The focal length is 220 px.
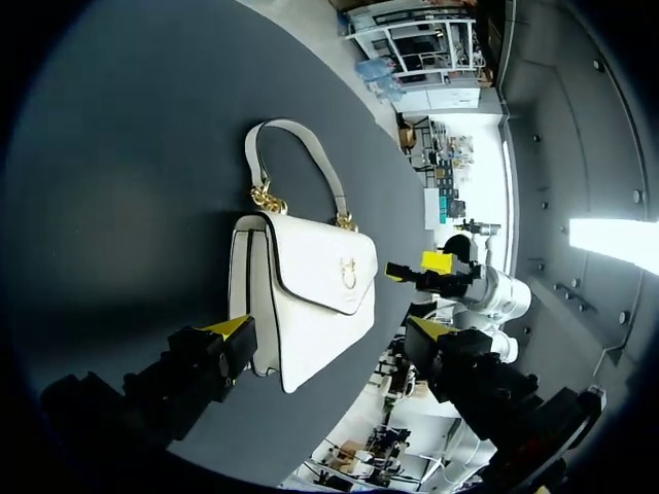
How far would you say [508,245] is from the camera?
455.0cm

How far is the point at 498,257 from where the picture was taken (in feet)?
15.780

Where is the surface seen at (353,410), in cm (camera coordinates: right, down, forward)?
(35.8, 244.4, 252.7)

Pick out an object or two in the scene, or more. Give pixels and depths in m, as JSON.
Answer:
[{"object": "bag", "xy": [310, 298], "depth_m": 0.164}]

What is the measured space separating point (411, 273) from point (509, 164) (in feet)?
20.716

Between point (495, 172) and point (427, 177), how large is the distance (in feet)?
6.914

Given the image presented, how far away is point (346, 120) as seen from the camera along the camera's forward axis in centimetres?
33.9

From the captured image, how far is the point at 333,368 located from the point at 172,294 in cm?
29.4

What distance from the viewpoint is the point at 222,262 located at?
0.159 meters

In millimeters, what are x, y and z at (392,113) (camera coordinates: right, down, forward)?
(1439, -2977, 4165)

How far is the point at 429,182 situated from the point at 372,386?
475.4cm

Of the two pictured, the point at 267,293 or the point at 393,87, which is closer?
the point at 267,293

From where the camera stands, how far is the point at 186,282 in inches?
5.12

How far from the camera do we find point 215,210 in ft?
0.495

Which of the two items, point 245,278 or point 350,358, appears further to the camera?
point 350,358

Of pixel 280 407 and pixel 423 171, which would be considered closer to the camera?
pixel 280 407

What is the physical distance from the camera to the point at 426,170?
495.0 centimetres

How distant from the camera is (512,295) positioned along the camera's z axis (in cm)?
33.0
